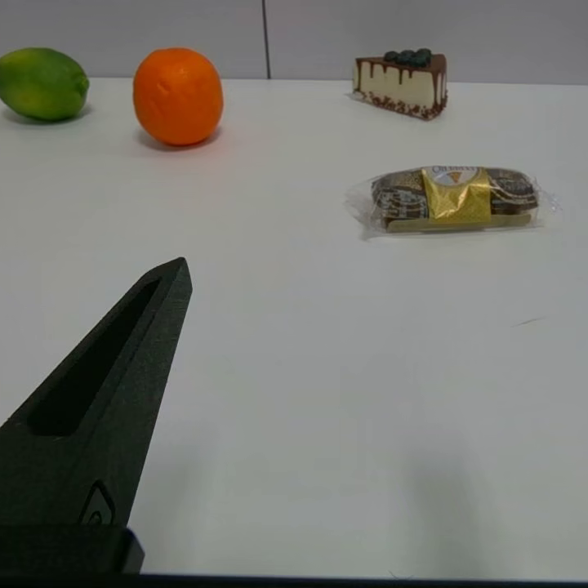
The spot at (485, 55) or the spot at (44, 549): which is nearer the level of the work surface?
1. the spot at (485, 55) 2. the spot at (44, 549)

1

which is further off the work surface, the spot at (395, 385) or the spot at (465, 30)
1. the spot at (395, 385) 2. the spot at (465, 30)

2

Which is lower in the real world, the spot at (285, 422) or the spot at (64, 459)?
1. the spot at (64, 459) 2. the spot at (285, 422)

2

